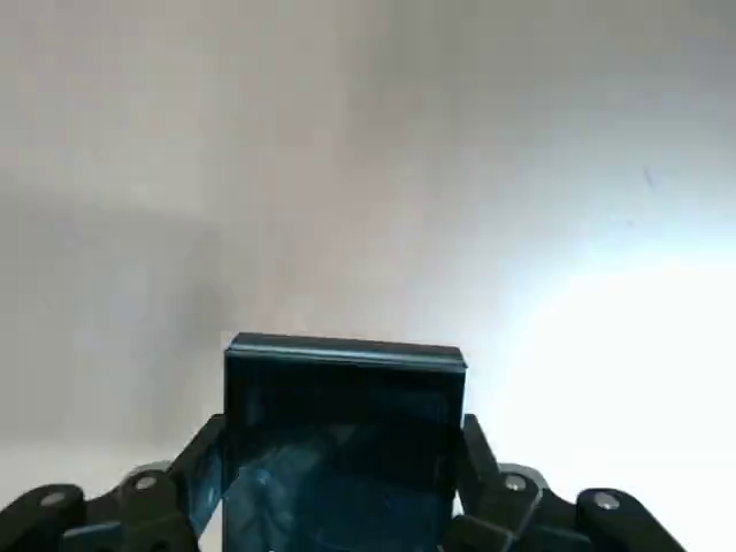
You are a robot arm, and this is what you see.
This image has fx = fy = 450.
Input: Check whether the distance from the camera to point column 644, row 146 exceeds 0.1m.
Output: yes
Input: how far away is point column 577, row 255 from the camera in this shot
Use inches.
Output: around 8.3in
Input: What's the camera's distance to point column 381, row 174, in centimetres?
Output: around 19.9cm
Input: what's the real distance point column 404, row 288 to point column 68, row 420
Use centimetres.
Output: around 17.3cm
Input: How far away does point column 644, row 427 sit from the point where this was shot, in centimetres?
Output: around 22.9cm
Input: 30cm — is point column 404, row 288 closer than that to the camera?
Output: yes
